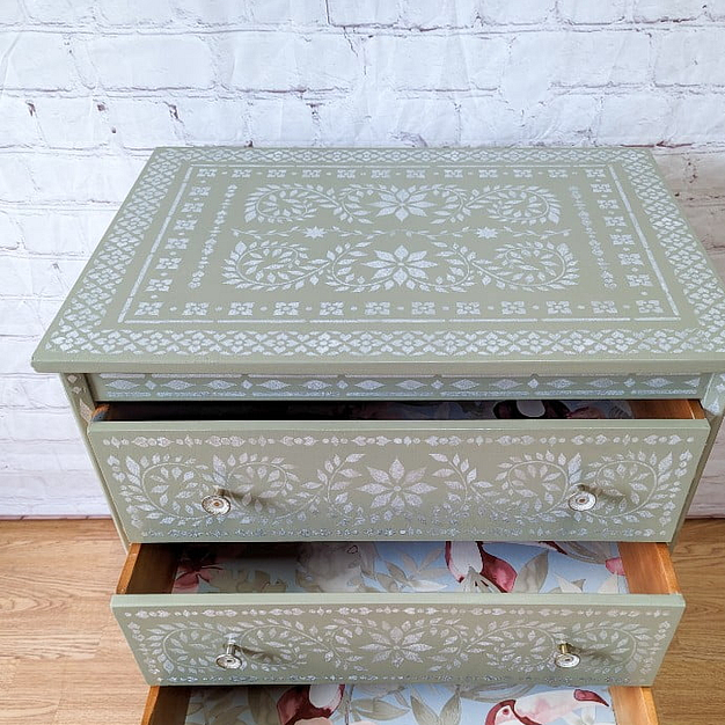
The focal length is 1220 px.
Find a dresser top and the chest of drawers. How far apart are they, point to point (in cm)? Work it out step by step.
Dresser top: pixel (398, 269), depth ≈ 149.5 cm
Chest of drawers: pixel (398, 466), depth ≈ 145.0 cm
Difference in the image plane ≈ 24.2 cm
Depth difference = 149.5 - 145.0 = 4.5 cm
Straight-line distance = sqrt(difference in the image plane^2 + depth difference^2) = sqrt(24.2^2 + 4.5^2) = 24.6 cm
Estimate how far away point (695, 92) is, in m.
1.70
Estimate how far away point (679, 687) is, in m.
1.92
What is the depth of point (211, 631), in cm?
153.4
